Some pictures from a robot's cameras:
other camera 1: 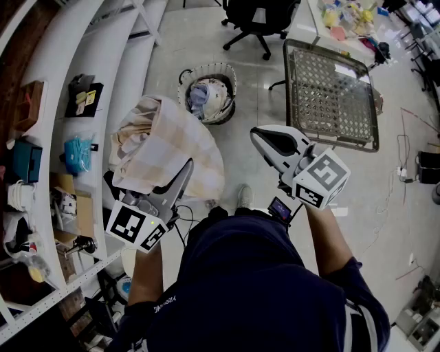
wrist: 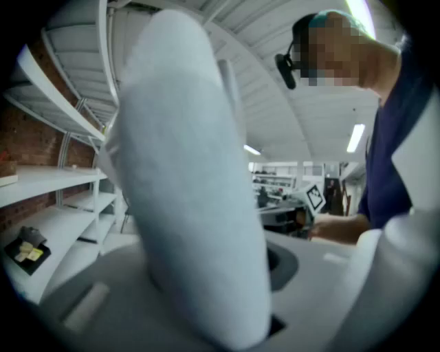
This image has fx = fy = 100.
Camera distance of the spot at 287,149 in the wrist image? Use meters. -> 3.23
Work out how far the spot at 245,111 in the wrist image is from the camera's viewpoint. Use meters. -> 2.07
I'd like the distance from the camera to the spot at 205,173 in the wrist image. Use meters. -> 0.06
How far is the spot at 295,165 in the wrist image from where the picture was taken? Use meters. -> 3.62
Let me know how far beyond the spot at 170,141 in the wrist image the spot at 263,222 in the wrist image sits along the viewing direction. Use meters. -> 0.15
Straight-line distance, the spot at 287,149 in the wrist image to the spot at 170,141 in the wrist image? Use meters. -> 4.08
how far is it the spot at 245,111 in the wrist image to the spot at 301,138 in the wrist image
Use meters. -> 1.70
